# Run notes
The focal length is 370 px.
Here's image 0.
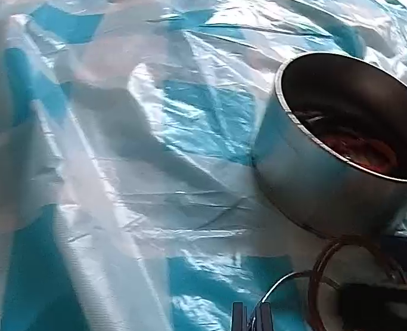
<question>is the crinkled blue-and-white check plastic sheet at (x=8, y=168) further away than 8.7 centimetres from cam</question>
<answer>yes</answer>
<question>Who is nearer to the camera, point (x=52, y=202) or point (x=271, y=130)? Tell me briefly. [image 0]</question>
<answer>Closer: point (x=52, y=202)</answer>
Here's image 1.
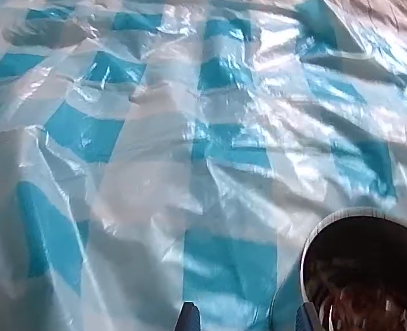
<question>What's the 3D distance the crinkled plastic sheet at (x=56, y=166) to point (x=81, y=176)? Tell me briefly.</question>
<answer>Estimated: 1.8 centimetres.</answer>
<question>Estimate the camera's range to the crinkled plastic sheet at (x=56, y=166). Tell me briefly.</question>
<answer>The crinkled plastic sheet at (x=56, y=166) sits about 22.0 centimetres away.</answer>
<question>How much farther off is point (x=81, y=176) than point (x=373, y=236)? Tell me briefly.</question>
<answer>Looks like 3.6 centimetres.</answer>
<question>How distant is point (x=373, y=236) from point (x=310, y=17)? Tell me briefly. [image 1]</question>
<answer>My estimate is 35.7 centimetres.</answer>
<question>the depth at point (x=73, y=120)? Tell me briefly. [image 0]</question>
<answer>Approximately 18.6 centimetres.</answer>
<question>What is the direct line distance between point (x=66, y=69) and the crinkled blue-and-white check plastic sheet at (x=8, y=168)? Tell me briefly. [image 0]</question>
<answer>Just about 7.7 centimetres.</answer>
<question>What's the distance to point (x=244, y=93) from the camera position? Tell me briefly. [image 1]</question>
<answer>Depth: 32.3 centimetres.</answer>
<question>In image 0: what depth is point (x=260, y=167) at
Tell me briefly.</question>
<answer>Depth: 18.4 centimetres.</answer>
